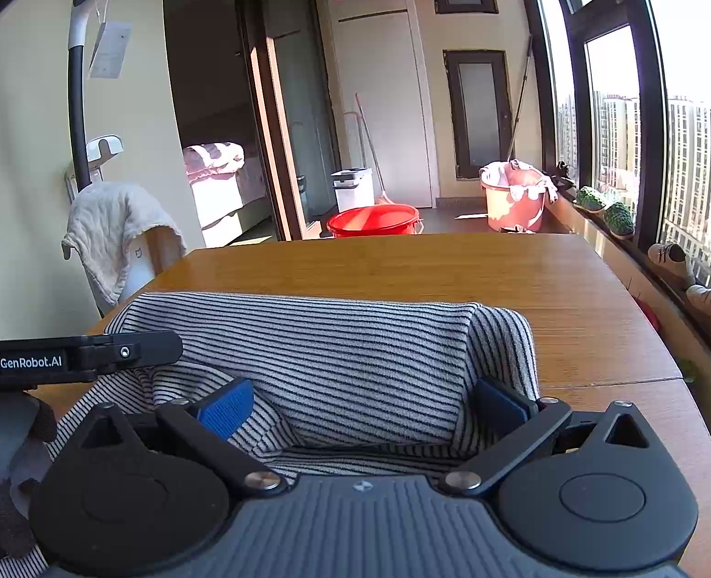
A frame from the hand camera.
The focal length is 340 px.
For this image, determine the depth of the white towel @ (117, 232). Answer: 407 mm.
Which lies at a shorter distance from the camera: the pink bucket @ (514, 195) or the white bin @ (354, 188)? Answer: The pink bucket.
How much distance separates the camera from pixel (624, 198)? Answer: 1117 mm.
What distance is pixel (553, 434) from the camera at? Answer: 69 mm.
